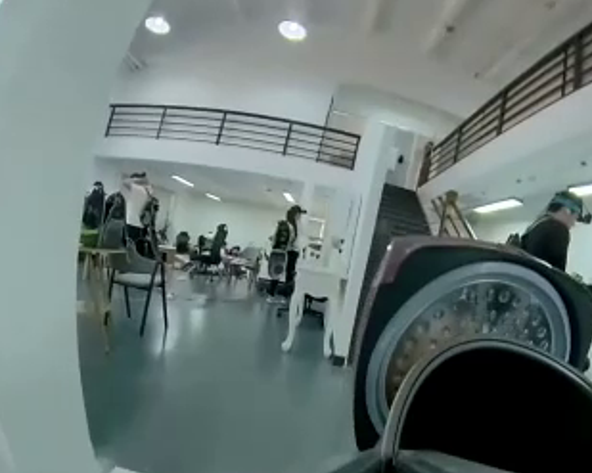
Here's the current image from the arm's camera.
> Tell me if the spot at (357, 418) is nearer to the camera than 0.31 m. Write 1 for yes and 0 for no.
1
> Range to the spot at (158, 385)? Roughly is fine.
~1.8 m.
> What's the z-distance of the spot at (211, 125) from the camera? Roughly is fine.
~6.2 m.
